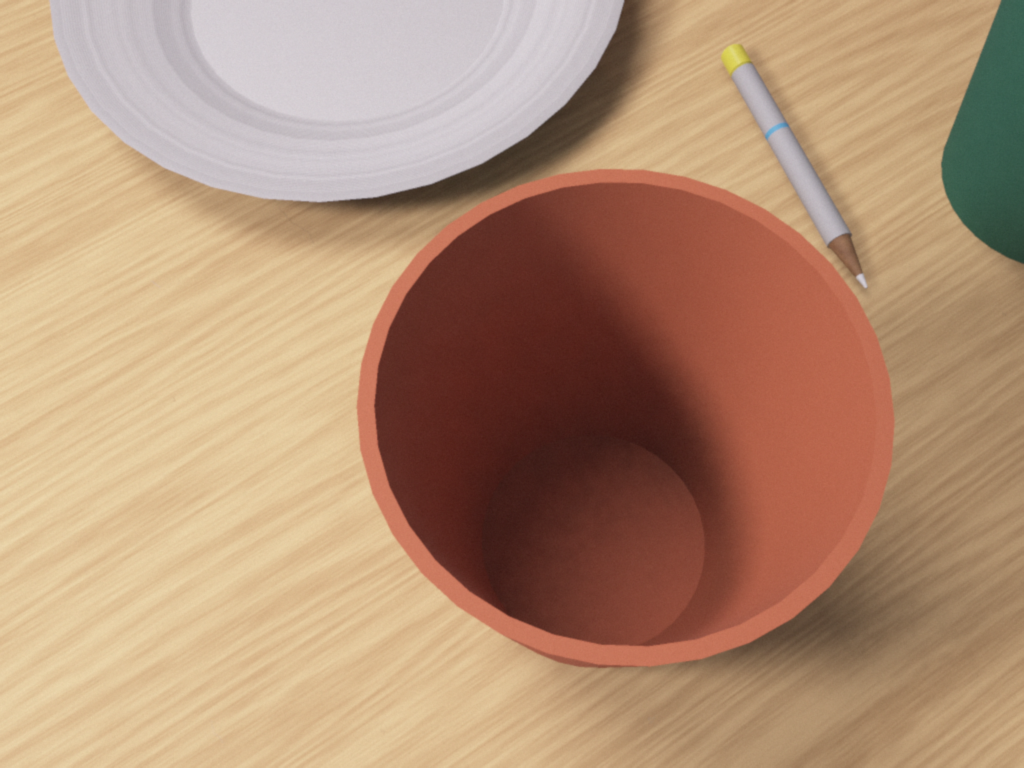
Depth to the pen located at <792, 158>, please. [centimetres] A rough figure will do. Approx. 31 cm
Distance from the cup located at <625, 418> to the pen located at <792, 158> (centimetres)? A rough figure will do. Approx. 10 cm
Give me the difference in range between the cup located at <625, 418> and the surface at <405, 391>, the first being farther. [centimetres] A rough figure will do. Approx. 7 cm
